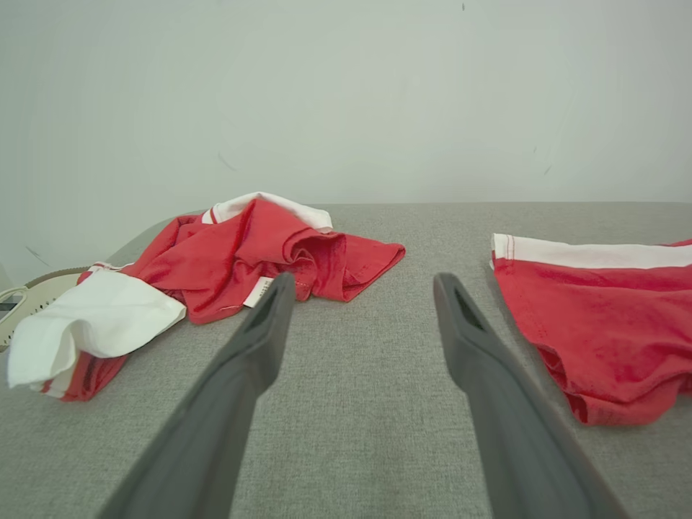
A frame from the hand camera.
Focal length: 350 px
<question>Report the depth value at point (458, 329). Round it.</question>
<answer>0.08 m from the camera.</answer>
<question>Quick one: point (435, 259) nearer the lens than point (68, 139)?</question>
<answer>Yes.</answer>
<question>How much distance separates the camera from point (398, 37)? Round it.</question>
<answer>Around 0.49 m.</answer>
